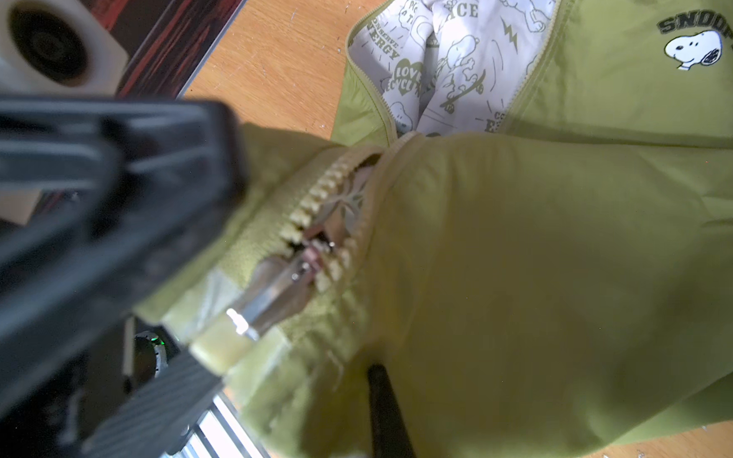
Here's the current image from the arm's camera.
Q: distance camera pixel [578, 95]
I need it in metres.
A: ~0.241 metres
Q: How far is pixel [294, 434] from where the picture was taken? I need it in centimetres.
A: ~6.7 centimetres
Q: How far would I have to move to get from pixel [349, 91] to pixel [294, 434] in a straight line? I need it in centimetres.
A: ~34.2 centimetres
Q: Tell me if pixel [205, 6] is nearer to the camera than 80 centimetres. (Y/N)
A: Y
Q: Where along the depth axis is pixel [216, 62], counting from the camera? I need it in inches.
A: ~16.8 inches
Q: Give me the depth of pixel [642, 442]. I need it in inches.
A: ~8.7 inches
